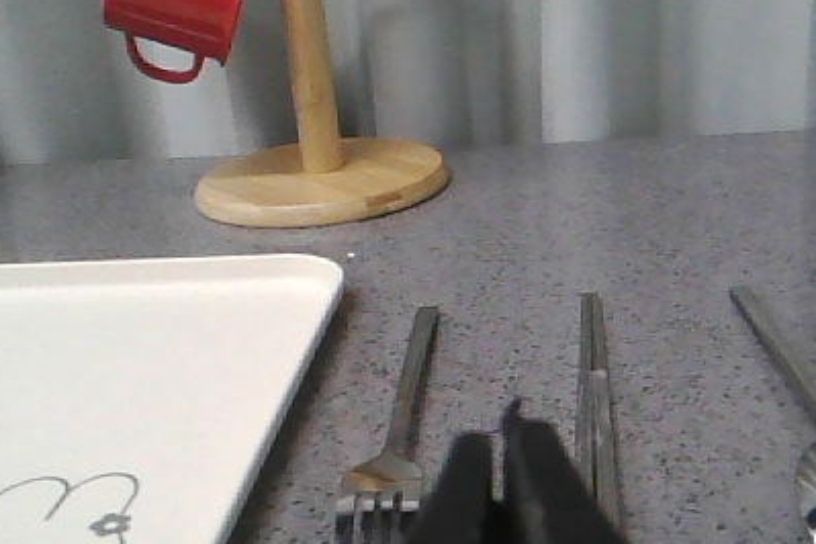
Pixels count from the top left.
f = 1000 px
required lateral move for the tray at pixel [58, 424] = left
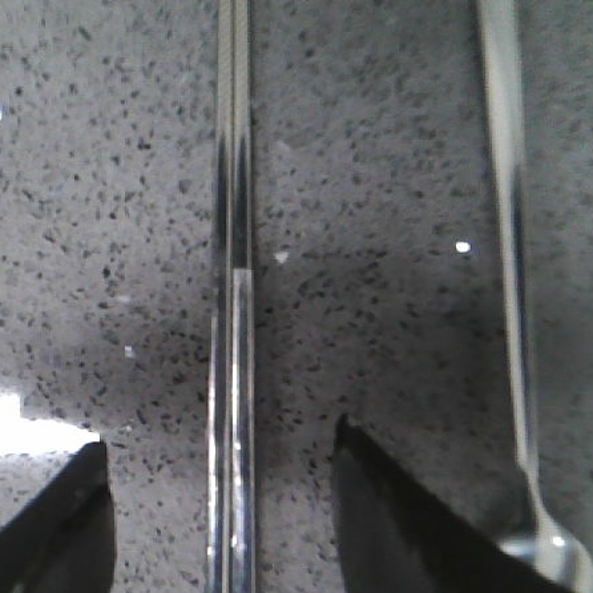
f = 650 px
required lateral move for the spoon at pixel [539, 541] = right
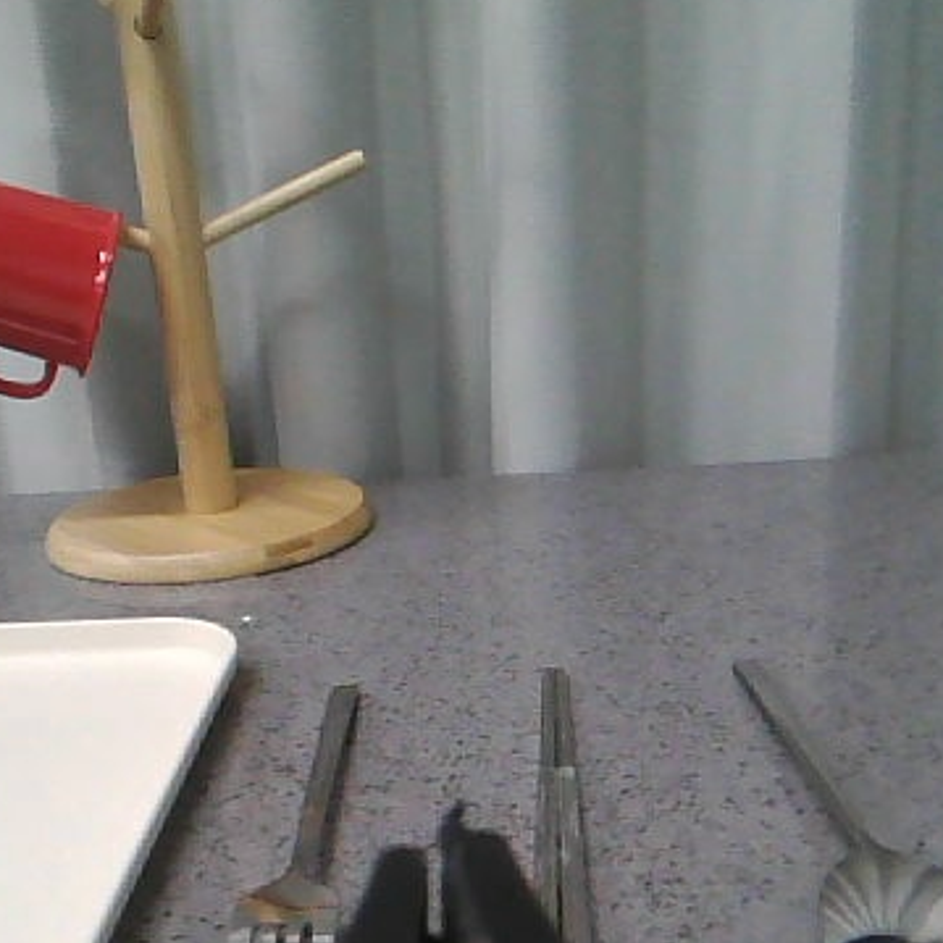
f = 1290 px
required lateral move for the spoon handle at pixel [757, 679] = right
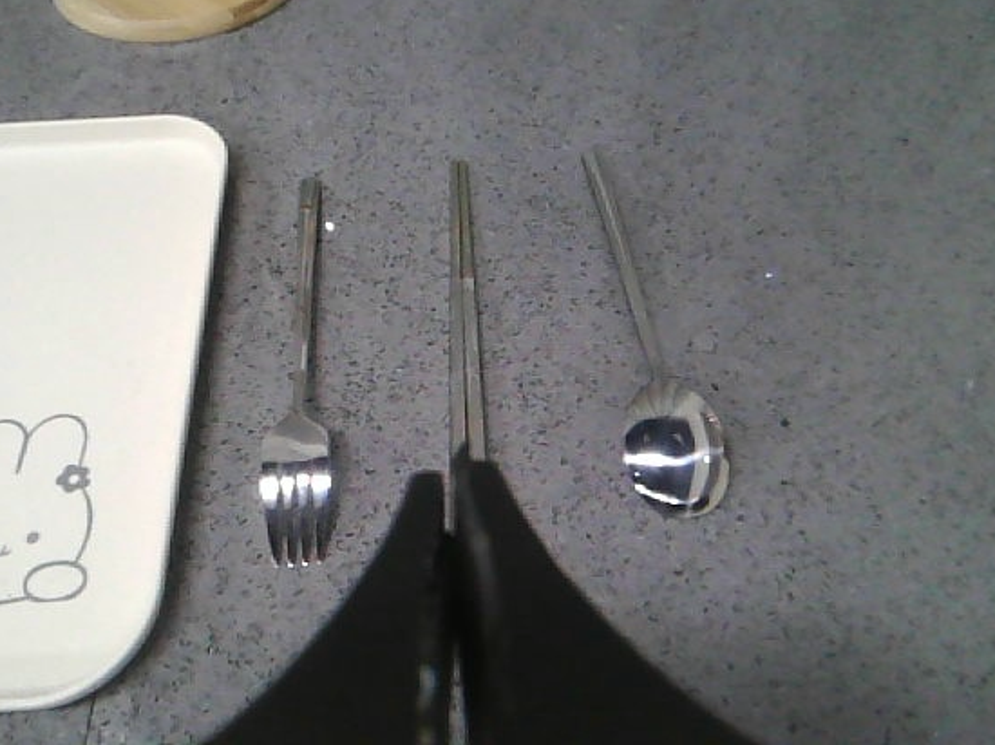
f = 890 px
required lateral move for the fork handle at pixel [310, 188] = left
